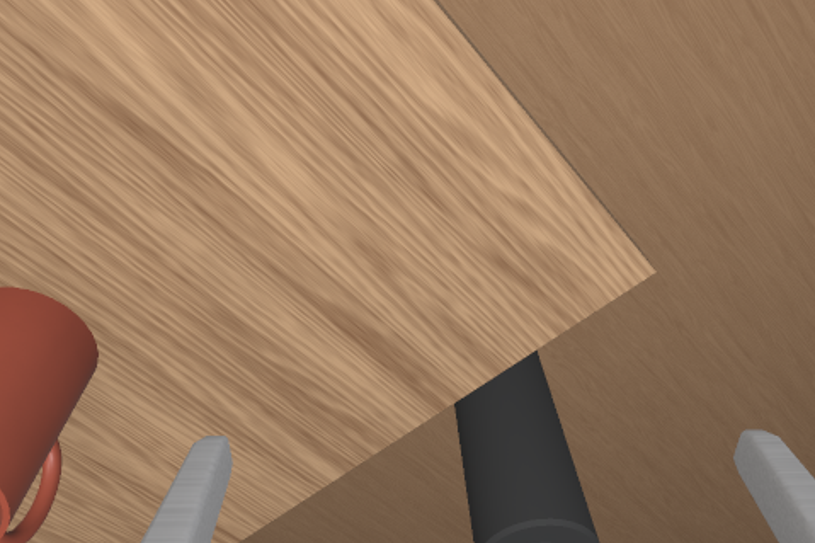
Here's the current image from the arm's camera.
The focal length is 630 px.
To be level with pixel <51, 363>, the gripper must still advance 19.3 cm.
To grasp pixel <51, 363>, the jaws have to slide left.
